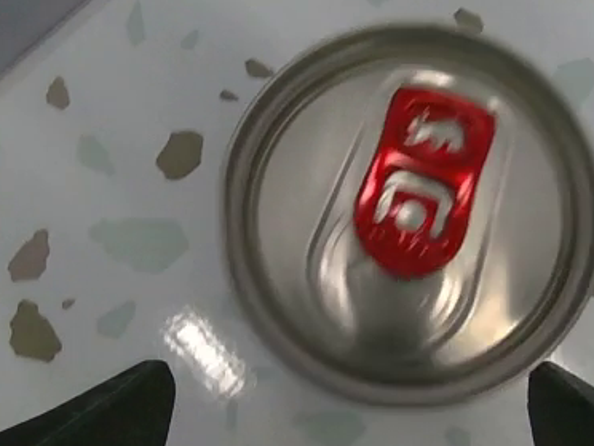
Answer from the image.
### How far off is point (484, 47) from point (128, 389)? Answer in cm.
16.0

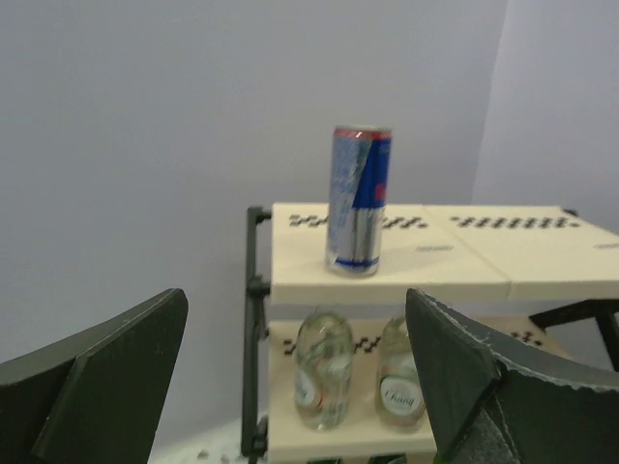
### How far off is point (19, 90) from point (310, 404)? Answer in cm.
48.5

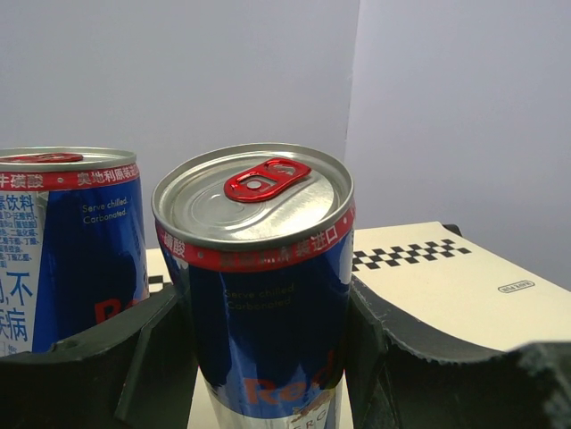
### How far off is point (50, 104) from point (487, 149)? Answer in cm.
58.8

